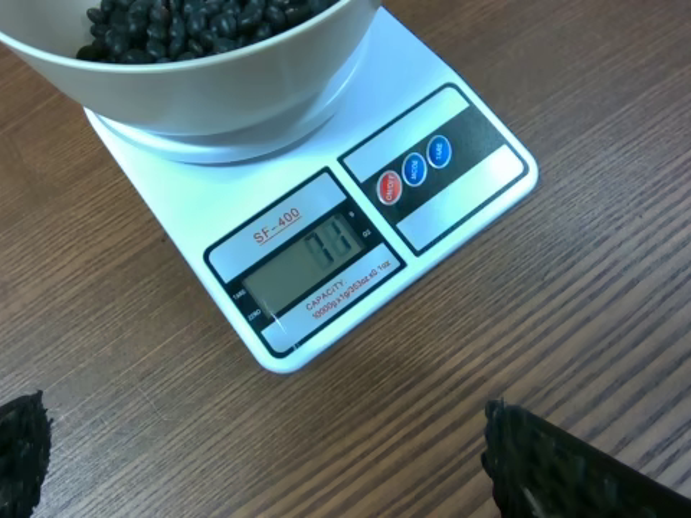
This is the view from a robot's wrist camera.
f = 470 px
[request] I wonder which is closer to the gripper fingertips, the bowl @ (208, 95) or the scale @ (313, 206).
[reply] Looking at the bowl and the scale, the one closer to the robot's fingers is the bowl.
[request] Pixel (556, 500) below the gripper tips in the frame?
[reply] Yes.
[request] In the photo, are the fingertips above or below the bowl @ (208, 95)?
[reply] The fingertips appear below the bowl @ (208, 95) in the photo.
